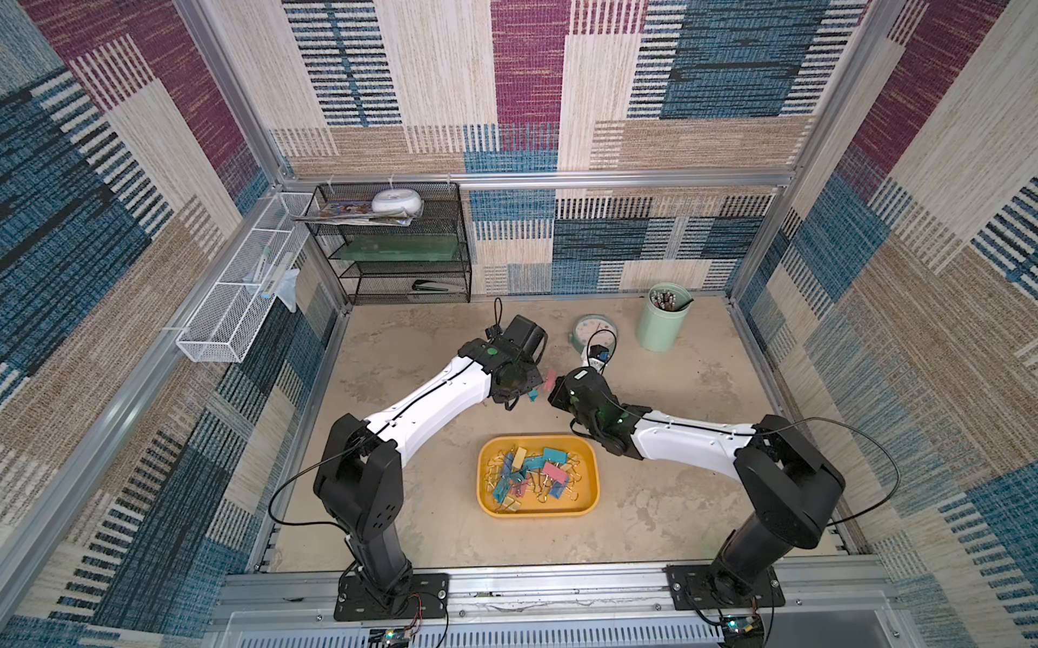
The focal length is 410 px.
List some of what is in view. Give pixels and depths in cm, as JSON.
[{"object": "yellow plastic storage box", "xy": [519, 477], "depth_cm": 83.7}, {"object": "black wire mesh shelf", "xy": [392, 241], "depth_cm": 109.1}, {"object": "magazines on shelf", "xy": [337, 213], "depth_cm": 92.8}, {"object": "pens in holder", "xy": [666, 301], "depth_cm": 97.7}, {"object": "mint green pen holder", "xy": [659, 330], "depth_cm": 105.3}, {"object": "white round device", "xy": [396, 200], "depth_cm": 90.9}]
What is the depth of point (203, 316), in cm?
68.8
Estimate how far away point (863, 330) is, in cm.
80.1
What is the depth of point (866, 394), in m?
0.799
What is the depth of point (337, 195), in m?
0.953
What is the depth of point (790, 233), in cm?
101.2
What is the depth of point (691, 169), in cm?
96.0
